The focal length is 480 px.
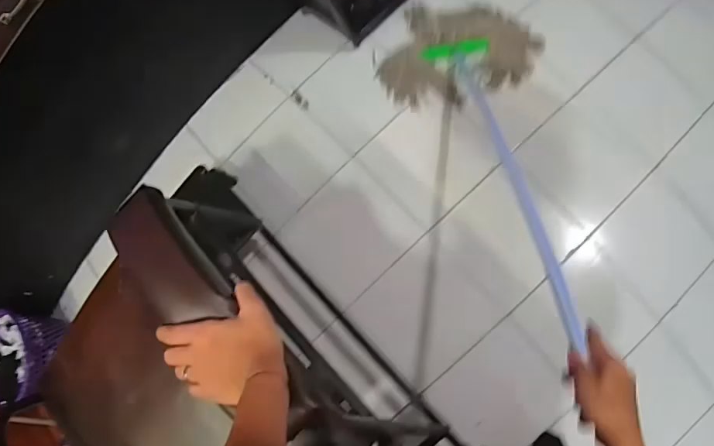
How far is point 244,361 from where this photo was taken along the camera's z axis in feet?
1.388

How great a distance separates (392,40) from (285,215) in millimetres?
623

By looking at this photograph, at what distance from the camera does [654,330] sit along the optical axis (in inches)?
39.79

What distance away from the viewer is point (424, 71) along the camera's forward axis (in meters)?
1.325

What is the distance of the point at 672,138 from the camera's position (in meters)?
1.308

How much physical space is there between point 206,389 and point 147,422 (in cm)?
34.1

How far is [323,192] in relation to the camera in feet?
4.436

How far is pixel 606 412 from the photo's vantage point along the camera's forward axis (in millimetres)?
363

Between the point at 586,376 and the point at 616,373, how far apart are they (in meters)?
0.031

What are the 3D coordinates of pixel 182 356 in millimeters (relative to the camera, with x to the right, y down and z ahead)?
(-178, 129, 445)

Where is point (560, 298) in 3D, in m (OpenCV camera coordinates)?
(0.245, 0.085, 0.532)

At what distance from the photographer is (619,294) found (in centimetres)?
103.0

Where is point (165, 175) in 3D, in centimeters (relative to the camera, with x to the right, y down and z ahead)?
(-63.5, -17.7, 150.0)

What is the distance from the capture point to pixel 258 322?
443 mm

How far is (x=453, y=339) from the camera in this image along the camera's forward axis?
1195 millimetres
